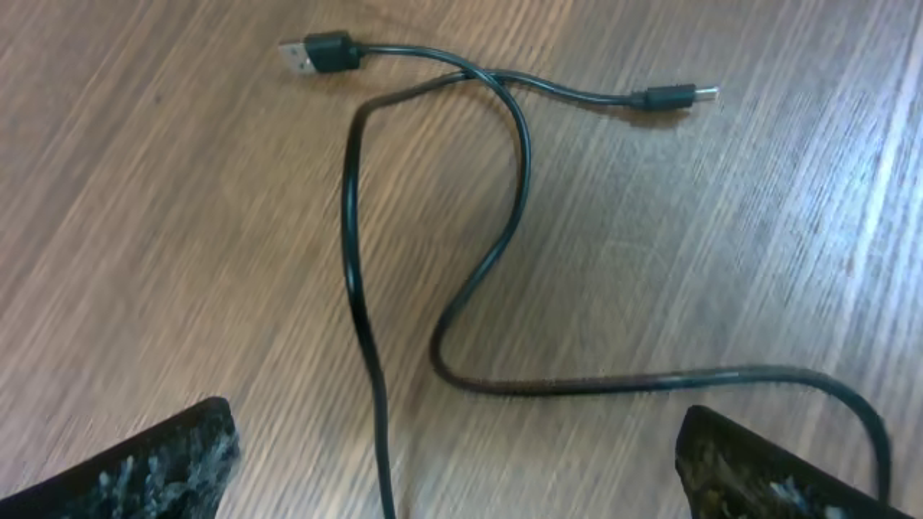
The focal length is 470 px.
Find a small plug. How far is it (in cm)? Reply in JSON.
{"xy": [661, 98], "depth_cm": 16.6}
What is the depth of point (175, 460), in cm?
7.6
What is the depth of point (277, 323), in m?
0.16
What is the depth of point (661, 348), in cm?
15.2
